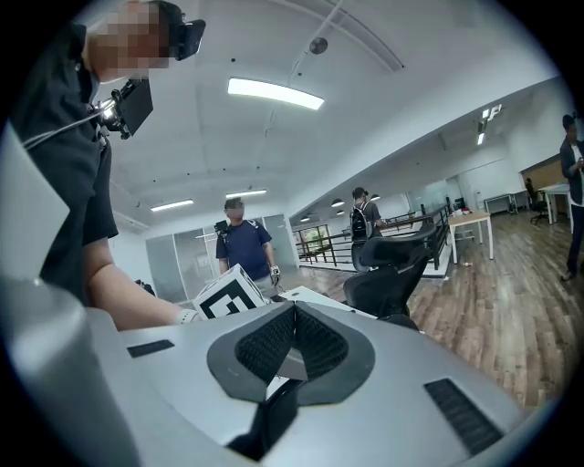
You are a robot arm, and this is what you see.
Between the surface at (262,217) and the surface at (241,170), the one that comes first in depth is the surface at (241,170).
The z-distance from the camera to the surface at (321,186) is 3.64 m.
The offset in depth of the surface at (326,168) relative to the surface at (399,123) is 1.78 m.
Depth-wise, of the surface at (353,297) and the surface at (293,160), the nearer is the surface at (353,297).
